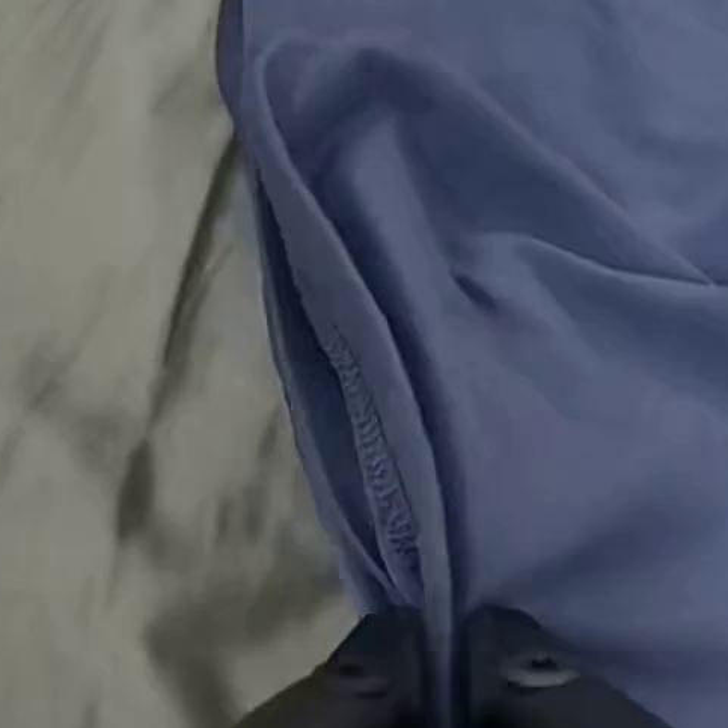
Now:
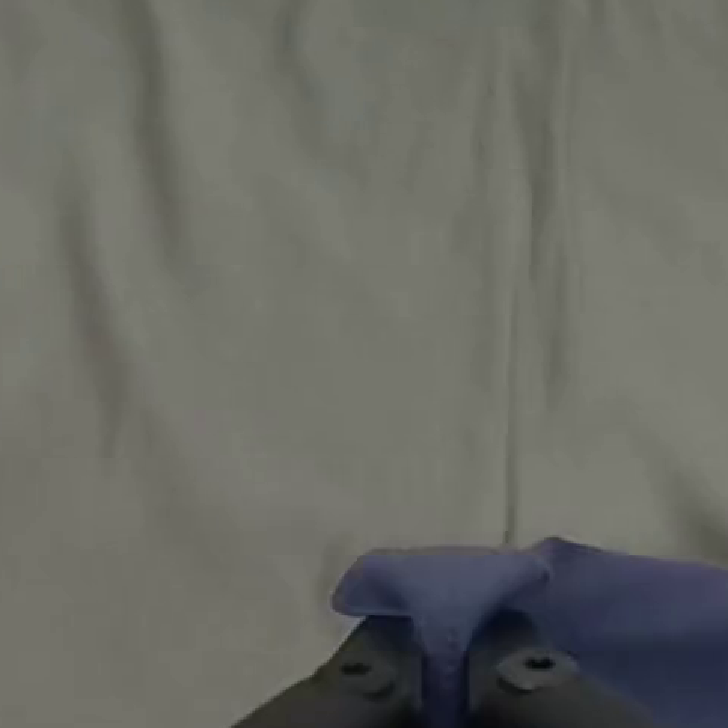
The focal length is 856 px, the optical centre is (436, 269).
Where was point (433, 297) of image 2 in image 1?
out of view
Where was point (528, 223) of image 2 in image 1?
out of view
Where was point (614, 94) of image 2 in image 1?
out of view
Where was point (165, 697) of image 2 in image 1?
out of view
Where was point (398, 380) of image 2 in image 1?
out of view
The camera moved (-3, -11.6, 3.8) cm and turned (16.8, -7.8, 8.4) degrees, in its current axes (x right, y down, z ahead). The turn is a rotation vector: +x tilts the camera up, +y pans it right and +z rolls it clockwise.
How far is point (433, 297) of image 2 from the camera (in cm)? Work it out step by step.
Same point in image 1: out of view, so can't triangulate
Estimated depth ≈ 30.3 cm
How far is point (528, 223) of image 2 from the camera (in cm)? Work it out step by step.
Same point in image 1: out of view, so can't triangulate
Estimated depth ≈ 33.4 cm
